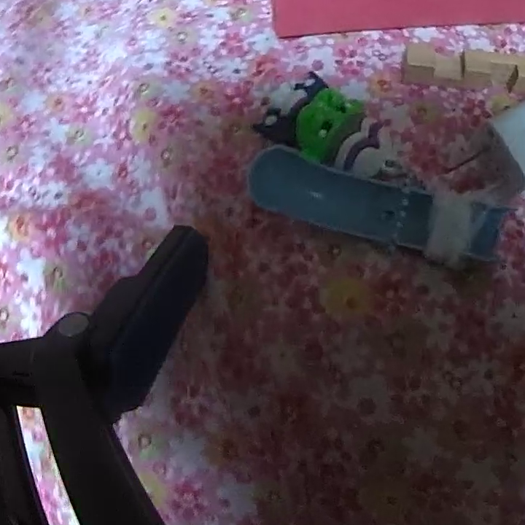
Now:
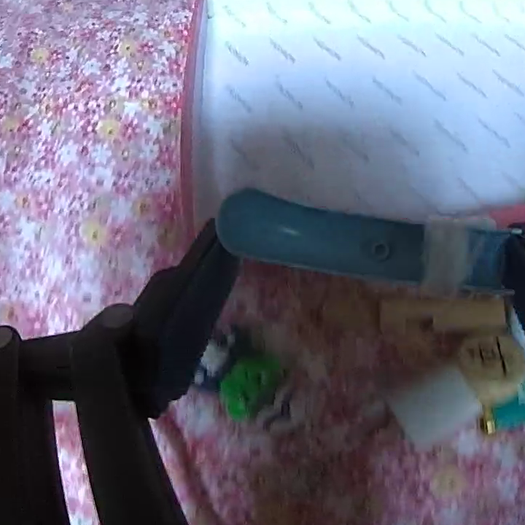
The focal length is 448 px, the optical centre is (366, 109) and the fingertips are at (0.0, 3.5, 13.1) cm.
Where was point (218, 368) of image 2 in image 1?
[295, 105]
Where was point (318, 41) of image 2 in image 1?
out of view
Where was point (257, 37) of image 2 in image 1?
out of view
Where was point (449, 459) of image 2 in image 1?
out of view
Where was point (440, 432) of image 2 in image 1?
out of view
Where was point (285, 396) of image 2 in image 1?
[372, 126]
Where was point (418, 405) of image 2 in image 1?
[522, 124]
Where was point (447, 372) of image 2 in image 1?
out of view
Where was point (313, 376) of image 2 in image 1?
[397, 125]
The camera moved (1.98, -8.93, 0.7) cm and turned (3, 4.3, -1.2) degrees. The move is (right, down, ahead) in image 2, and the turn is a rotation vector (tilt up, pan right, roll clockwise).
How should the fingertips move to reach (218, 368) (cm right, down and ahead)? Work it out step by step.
Same point in image 1: (295, 105)
Lens distortion: too large to triangulate
Depth ≈ 13.9 cm
Right of the camera ≈ -5.5 cm
Down from the camera ≈ 9.6 cm
From the fingertips = (right, down, depth) - fingertips = (-5.5, 9.6, 13.9) - (0.0, 3.5, 13.1) = (-5.5, 6.1, 0.8) cm
If I closed now, would that point be between the fingertips? no
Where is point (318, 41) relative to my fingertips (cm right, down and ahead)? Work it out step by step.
Same point in image 1: out of view, so can't triangulate
Depth ≈ 26.8 cm
Right of the camera = (x - centre x) * depth / focal length = (318 - 366) * 26.8 / 448 = -2.9 cm
Down from the camera = (y - centre y) * depth / focal length = (41 - 109) * 26.8 / 448 = -4.1 cm
From the fingertips = (right, down, depth) - fingertips = (-2.9, -4.1, 26.8) - (0.0, 3.5, 13.1) = (-2.9, -7.6, 13.7) cm
If I closed now, would that point be between the fingertips? no
